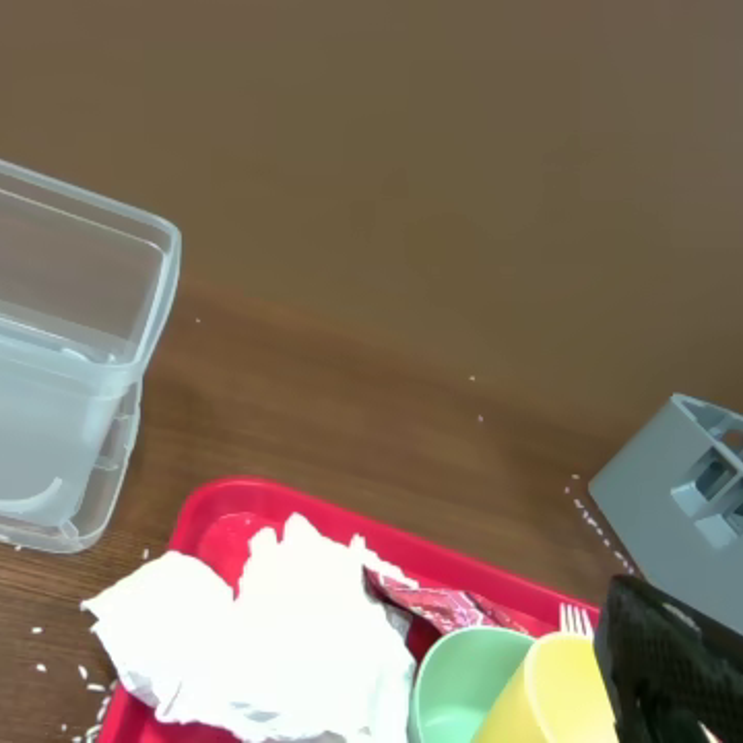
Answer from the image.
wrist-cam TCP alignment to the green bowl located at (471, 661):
8.7 cm to the right and 17.4 cm down.
